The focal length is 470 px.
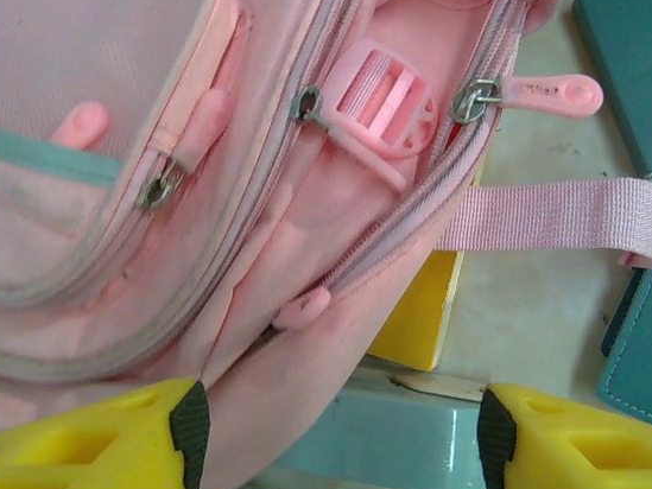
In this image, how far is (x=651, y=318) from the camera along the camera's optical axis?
17.4 centimetres

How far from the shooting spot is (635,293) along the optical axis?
177 millimetres

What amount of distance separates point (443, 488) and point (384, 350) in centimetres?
6.1

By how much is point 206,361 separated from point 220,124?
78 millimetres

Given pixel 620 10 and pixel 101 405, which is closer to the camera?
pixel 101 405

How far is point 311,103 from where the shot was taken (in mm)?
143

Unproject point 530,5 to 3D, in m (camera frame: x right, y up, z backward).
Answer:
(0.062, 0.073, -0.138)

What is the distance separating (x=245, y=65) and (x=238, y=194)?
0.044 metres

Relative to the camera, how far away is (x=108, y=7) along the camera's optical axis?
17.4cm

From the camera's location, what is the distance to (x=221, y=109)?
0.151 meters

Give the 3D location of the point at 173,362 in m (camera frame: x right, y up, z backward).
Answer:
(-0.050, -0.039, -0.157)

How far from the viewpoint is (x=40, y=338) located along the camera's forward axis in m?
0.162

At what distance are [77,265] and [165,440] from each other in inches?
3.73

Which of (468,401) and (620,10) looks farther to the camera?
(620,10)

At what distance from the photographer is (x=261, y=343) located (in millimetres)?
154

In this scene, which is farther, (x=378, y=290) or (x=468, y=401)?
(x=468, y=401)

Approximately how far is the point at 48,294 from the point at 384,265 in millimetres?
108

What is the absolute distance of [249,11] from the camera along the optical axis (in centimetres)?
15.8

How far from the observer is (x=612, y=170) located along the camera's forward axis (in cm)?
20.0

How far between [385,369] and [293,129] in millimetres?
119

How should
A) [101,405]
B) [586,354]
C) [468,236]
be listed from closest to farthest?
[101,405] < [468,236] < [586,354]

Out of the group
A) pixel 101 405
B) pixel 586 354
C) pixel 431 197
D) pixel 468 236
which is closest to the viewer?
pixel 101 405

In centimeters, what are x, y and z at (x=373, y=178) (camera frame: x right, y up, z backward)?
(1.5, 2.0, -14.5)
